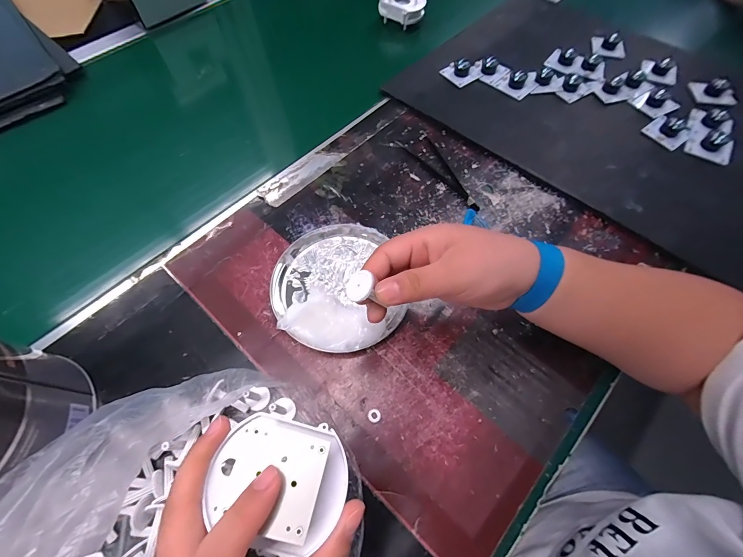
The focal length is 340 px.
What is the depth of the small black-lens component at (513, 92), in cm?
44.6
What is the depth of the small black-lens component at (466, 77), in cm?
46.2
